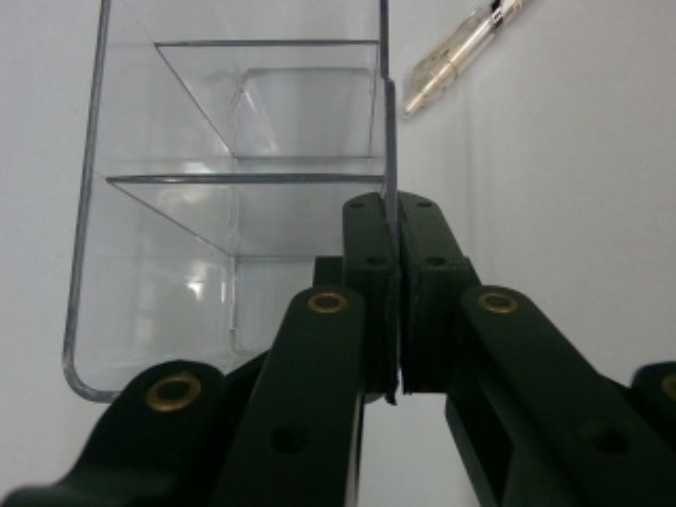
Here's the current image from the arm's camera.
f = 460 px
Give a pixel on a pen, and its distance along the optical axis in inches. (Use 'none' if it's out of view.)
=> [457, 49], 7.8 in
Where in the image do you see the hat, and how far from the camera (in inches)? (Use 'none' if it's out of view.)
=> none
